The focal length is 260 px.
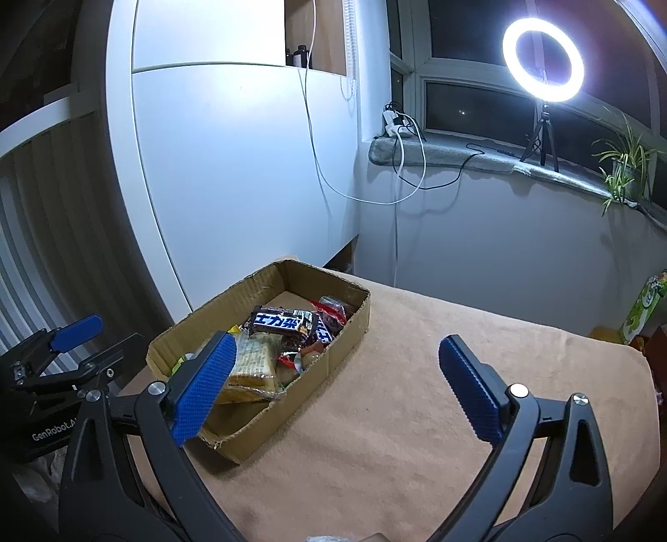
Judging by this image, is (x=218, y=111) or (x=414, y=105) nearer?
(x=218, y=111)

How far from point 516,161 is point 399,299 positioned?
52.9 centimetres

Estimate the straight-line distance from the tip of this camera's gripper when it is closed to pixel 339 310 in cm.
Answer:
17.9

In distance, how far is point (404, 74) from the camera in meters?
1.04

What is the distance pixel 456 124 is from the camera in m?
1.15

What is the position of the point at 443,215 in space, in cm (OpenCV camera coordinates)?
(31.7, -14.3, 70.4)

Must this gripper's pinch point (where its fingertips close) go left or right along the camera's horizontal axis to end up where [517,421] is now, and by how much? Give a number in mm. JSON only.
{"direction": "right", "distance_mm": 51}

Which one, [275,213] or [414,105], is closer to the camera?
[275,213]

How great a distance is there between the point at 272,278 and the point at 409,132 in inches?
26.41

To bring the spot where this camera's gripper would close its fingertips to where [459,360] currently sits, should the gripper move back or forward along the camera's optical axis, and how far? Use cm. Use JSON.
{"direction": "back", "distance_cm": 4.3}

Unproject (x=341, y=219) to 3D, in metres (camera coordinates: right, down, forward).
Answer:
(0.015, -0.132, 0.751)

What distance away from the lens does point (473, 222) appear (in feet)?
2.17

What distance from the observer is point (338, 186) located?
2.259ft

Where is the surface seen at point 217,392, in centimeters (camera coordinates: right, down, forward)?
(-4.8, 5.2, 8.6)

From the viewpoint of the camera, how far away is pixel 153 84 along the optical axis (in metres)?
0.20

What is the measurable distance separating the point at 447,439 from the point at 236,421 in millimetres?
225

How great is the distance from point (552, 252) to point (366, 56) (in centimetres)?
82.0

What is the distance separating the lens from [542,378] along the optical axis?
0.769 feet

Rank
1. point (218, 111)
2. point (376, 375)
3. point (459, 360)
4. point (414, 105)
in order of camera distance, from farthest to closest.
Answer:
point (414, 105)
point (218, 111)
point (376, 375)
point (459, 360)

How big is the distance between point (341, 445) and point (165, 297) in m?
0.30

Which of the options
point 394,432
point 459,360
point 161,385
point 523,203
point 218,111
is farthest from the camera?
point 523,203

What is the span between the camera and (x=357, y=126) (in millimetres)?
696

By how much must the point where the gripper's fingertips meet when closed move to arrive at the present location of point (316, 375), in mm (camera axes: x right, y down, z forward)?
(-22, 79, 119)

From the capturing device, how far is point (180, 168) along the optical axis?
0.963 ft

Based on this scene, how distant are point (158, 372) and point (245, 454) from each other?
14.0 centimetres

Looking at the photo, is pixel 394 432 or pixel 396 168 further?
pixel 396 168

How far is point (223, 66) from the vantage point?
0.938ft
